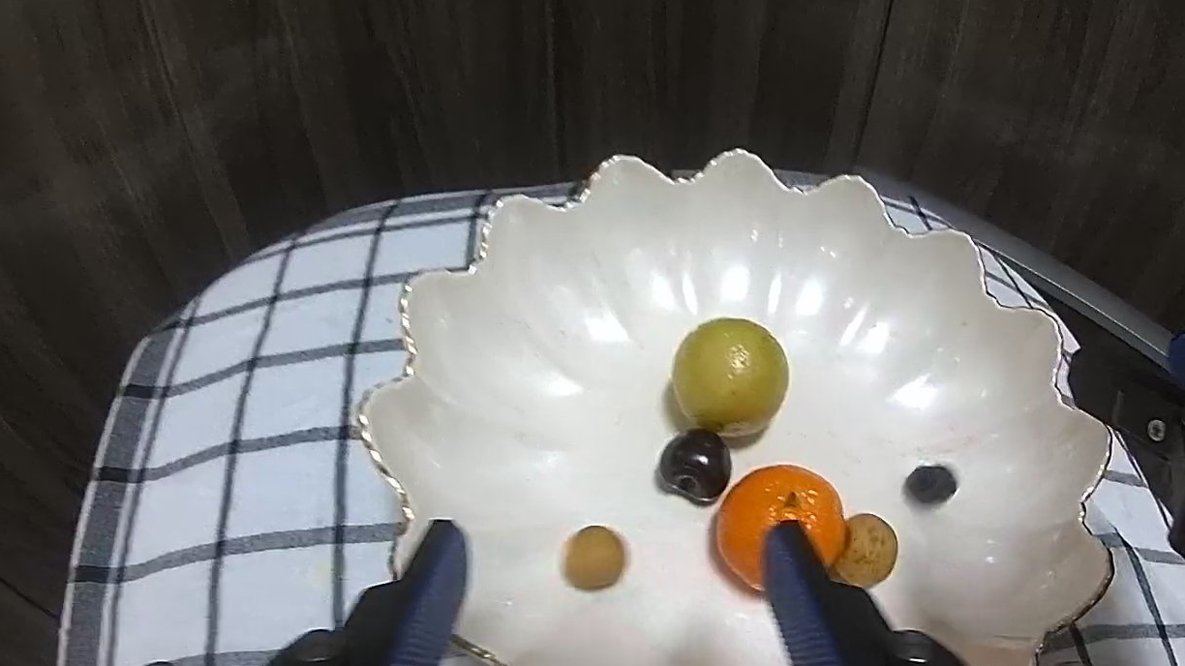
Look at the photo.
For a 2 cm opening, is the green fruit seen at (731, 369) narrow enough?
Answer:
No
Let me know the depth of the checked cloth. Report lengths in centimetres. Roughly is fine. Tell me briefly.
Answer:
The checked cloth appears at a camera distance of 22 cm.
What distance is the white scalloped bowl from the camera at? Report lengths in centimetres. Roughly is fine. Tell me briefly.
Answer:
The white scalloped bowl sits 25 cm from the camera.
